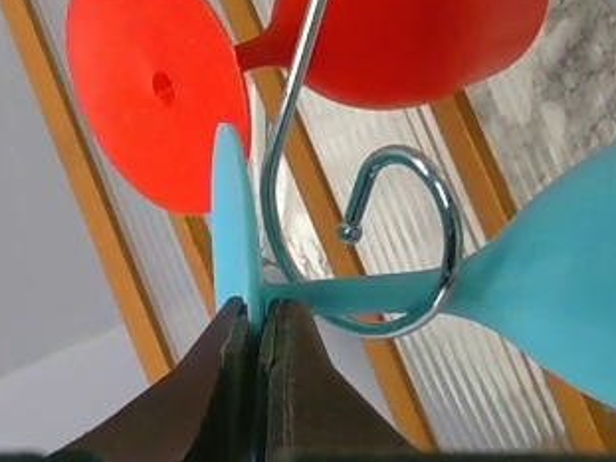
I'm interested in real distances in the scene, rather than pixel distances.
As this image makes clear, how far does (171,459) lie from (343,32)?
209 mm

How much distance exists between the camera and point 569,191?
0.167 meters

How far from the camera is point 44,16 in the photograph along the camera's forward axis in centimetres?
39.4

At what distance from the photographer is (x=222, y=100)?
0.652 feet

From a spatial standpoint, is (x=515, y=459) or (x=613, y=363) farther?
(x=613, y=363)

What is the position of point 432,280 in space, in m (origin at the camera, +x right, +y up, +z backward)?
(0.027, -0.011, -0.167)

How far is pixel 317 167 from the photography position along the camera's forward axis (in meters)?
0.473

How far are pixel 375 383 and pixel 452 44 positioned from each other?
255 millimetres

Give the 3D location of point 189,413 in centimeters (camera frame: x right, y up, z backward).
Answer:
(-1.4, -2.1, -8.9)

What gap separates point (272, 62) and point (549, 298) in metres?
0.126

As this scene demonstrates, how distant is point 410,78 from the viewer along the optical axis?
28.4 centimetres

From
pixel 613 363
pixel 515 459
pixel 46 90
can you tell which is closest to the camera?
pixel 515 459

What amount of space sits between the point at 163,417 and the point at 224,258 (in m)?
0.073

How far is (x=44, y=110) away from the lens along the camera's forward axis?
1.323ft

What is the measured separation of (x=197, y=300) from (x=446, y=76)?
0.153 m

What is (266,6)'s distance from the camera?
1.567 feet

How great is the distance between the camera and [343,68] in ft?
0.898

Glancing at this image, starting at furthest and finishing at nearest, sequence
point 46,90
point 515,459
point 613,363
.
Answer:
point 46,90, point 613,363, point 515,459

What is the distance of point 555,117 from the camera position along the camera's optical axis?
1.673 feet

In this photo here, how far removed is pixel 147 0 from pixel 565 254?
123 mm

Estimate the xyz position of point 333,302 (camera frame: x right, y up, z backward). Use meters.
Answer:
(0.005, -0.015, -0.160)

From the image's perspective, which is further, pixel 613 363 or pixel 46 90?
pixel 46 90
